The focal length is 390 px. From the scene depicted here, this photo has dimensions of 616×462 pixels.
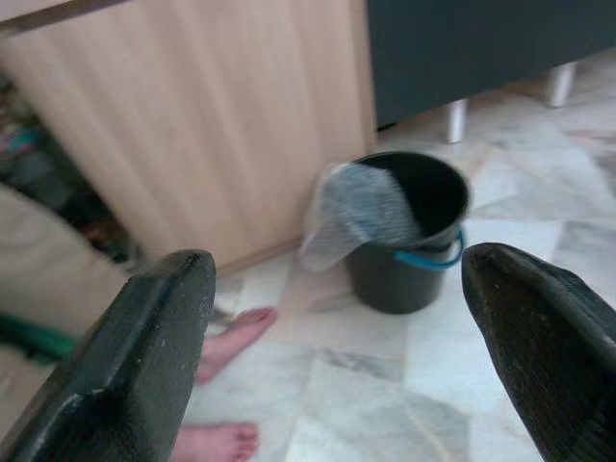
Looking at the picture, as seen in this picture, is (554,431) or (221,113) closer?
(554,431)

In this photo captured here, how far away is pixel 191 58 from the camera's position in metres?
0.647

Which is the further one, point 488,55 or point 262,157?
point 488,55

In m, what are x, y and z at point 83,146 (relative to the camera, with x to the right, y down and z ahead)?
(-0.399, -0.142, 0.682)

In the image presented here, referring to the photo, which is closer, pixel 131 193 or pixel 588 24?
pixel 131 193

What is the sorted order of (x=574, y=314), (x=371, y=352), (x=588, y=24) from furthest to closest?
(x=588, y=24) → (x=371, y=352) → (x=574, y=314)

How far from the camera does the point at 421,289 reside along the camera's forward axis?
2.638 ft

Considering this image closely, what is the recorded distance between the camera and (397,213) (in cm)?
84.3

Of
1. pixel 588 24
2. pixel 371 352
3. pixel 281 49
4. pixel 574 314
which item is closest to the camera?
pixel 574 314

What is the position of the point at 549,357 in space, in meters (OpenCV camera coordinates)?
(0.042, 0.023, 0.069)

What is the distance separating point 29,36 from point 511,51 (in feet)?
3.372

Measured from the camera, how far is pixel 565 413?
6.6cm

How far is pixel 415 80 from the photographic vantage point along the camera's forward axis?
97.3cm

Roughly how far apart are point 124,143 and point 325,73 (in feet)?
1.287

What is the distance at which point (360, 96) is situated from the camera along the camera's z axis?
2.604 feet

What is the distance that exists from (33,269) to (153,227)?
0.349m

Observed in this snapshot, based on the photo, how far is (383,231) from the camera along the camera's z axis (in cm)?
78.2

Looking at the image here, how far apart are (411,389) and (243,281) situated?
489mm

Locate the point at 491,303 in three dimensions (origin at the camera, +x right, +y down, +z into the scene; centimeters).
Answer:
(4.1, 1.7, 8.9)

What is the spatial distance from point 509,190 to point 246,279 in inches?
30.18

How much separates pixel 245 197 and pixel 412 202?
38.3 centimetres

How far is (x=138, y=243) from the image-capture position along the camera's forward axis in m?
0.858

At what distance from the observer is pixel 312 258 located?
0.756m
